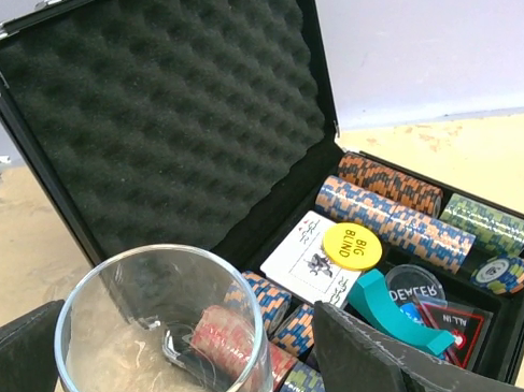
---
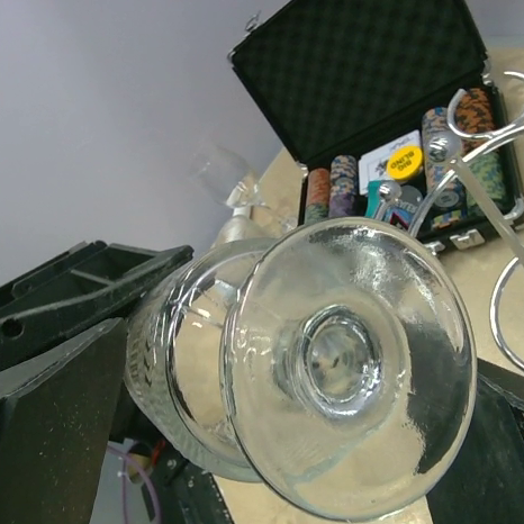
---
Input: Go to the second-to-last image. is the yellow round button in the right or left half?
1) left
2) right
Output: 2) right
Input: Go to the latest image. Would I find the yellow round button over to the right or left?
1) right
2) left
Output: 1) right
